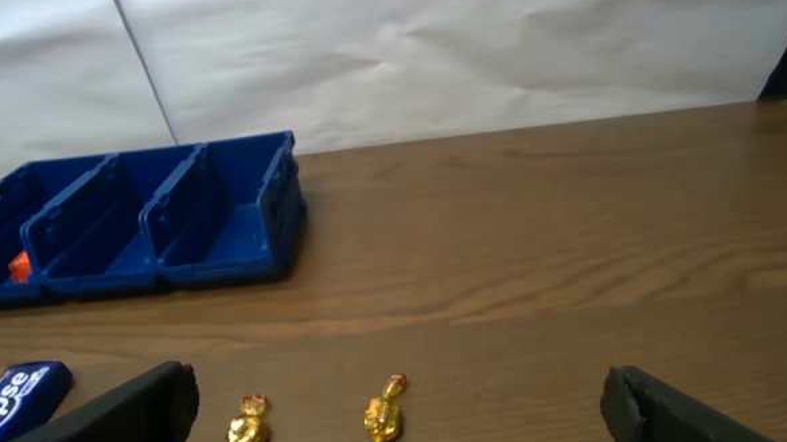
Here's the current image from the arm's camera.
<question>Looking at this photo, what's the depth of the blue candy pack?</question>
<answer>10.8 inches</answer>
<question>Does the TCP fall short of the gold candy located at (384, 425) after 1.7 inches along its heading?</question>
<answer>yes</answer>
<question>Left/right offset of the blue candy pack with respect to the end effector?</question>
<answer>left: 9.6 inches</answer>
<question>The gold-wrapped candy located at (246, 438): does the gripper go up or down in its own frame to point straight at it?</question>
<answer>down</answer>
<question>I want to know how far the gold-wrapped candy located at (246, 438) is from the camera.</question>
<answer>10.1 inches</answer>
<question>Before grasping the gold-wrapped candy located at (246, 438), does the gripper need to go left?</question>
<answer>yes</answer>
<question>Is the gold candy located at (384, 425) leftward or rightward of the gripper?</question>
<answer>left</answer>
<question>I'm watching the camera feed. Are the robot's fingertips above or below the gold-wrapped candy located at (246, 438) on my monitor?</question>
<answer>above</answer>
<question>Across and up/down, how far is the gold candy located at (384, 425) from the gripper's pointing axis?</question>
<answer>left: 0.5 inches, then down: 5.7 inches</answer>
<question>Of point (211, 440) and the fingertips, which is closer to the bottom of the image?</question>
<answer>point (211, 440)</answer>
